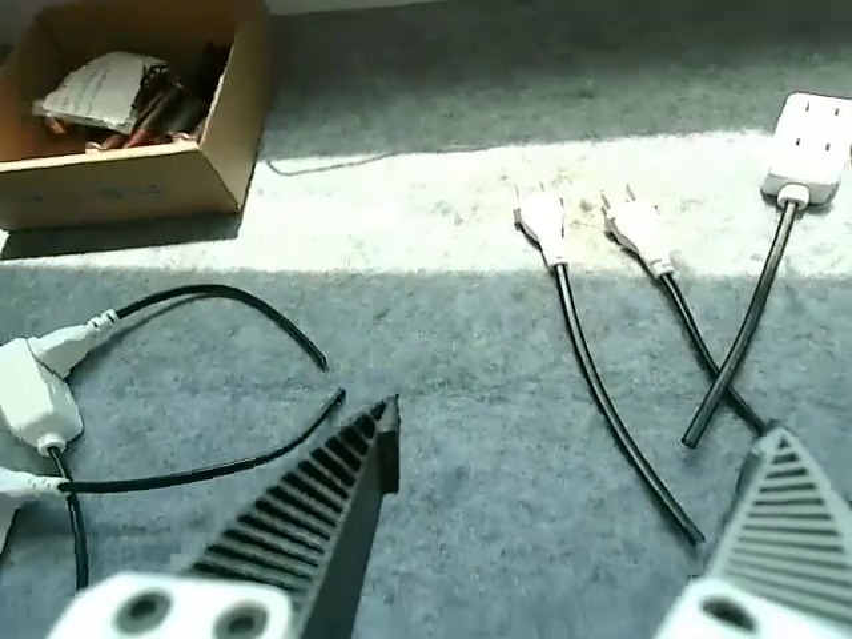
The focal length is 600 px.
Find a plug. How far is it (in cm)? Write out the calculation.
Pixel: (631, 220)
Endpoints: (614, 239), (662, 225)
Span in pixels = sqrt((662 - 614)**2 + (239 - 225)**2) = 50 px
Actual span ~ 2.2 cm
Depth = focal length * actual span / span in pixels = 600 * 2.2 / 50 = 26.4 cm
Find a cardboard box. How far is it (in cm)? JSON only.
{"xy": [184, 179], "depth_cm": 30.5}
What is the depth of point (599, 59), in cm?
34.2
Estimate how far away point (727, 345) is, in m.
0.244
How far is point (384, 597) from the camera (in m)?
0.221
